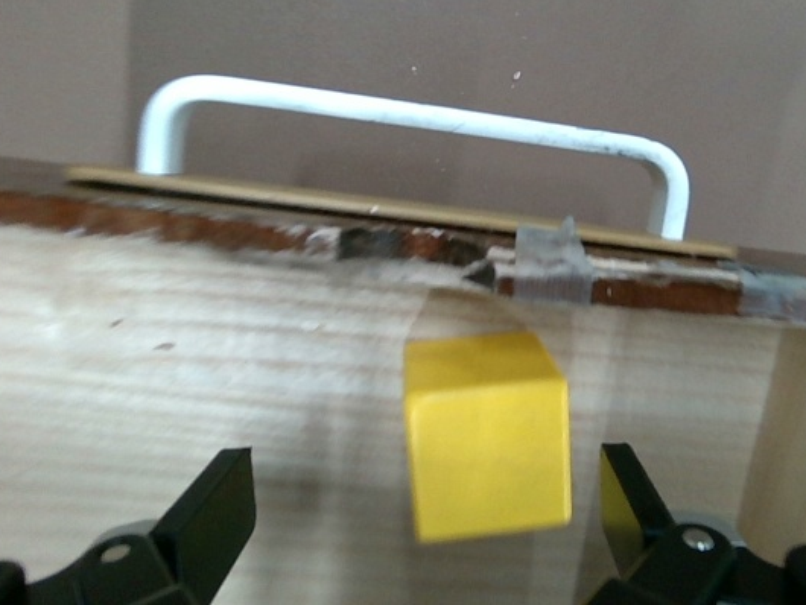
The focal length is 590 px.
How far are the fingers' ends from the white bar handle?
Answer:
Roughly 12.1cm.
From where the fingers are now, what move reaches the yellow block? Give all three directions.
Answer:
1.6cm to the right, 1.6cm up, 0.2cm forward.
